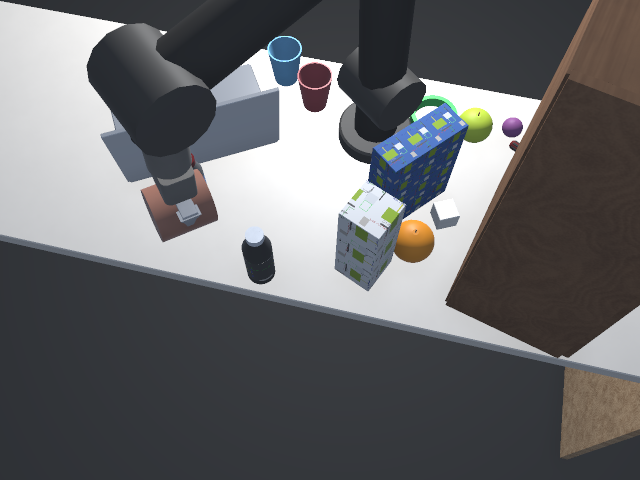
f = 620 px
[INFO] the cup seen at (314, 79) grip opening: 60 mm
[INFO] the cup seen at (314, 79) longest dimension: 95 mm
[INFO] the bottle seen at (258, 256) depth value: 996 mm
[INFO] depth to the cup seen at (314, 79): 1247 mm
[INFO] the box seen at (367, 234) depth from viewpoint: 913 mm
